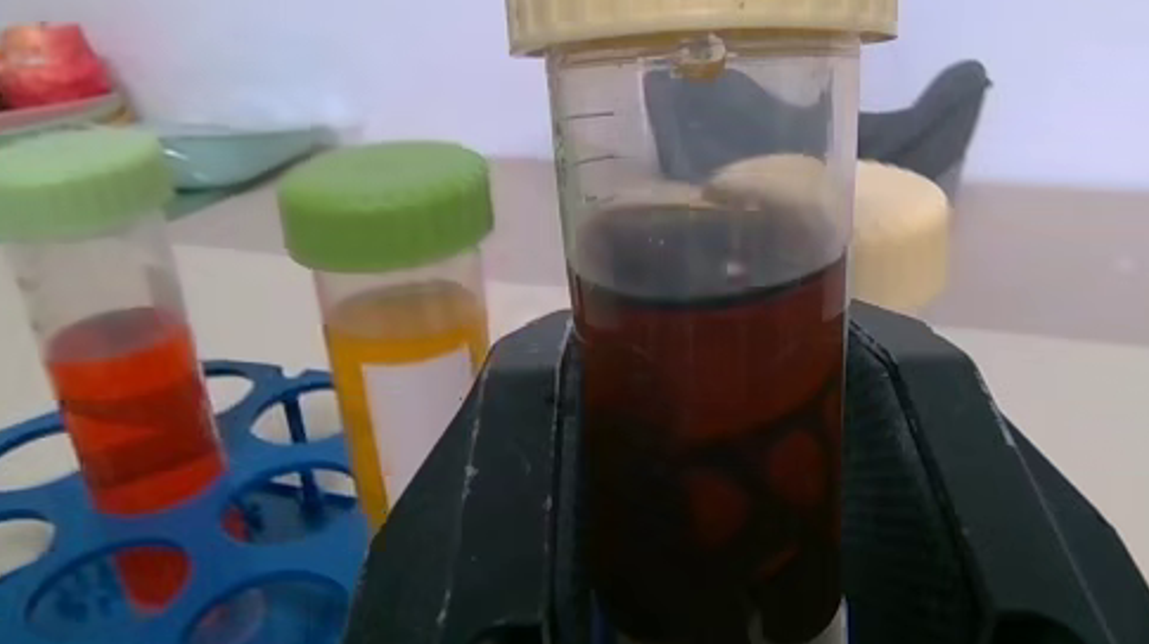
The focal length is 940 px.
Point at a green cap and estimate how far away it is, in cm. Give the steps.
Position in the image: (394, 204)
Edge pixels: (283, 219), (488, 194)
Size in the image = √((488 - 283)² + (219 - 194)²) = 207 px
Actual size ≈ 3.3 cm
Depth = focal length × actual size / size in the image = 940 × 3.3 / 207 = 15.0 cm
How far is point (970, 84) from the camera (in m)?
0.468
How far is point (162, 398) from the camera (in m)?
0.188
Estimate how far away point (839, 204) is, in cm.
7.5
